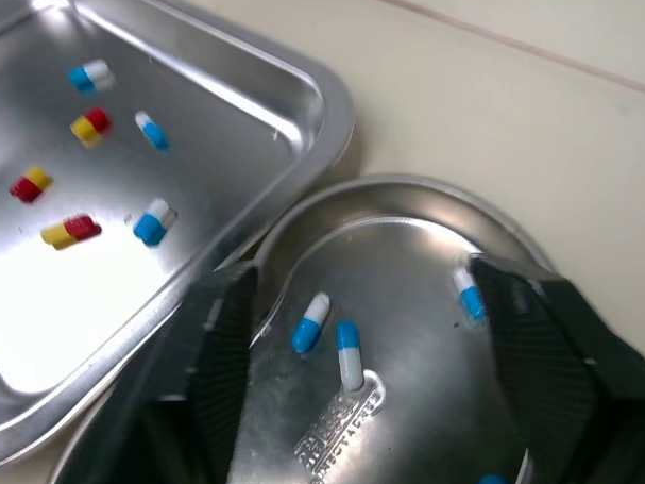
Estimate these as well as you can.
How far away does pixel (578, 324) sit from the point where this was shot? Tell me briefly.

The depth of pixel (578, 324) is 67 millimeters.

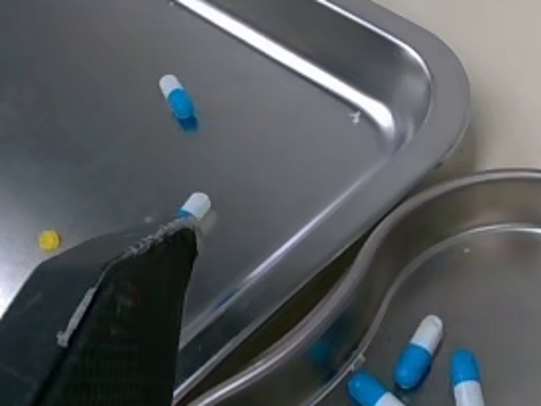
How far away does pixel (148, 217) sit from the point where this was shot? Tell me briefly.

The depth of pixel (148, 217) is 258 millimeters.

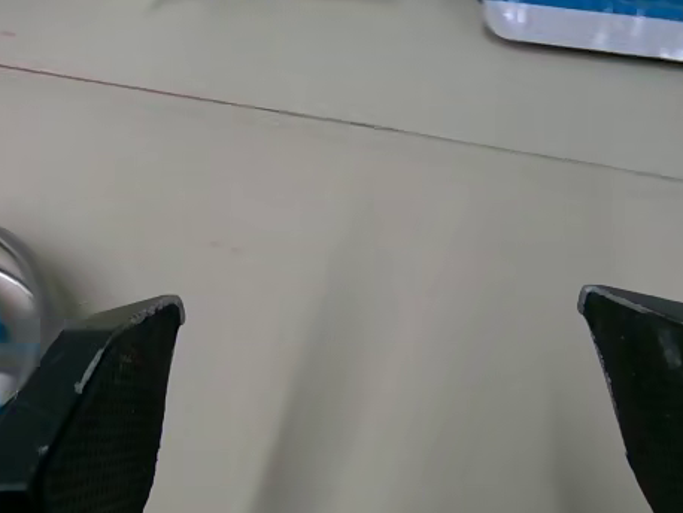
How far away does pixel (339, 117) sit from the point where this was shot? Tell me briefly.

The depth of pixel (339, 117) is 266 millimeters.

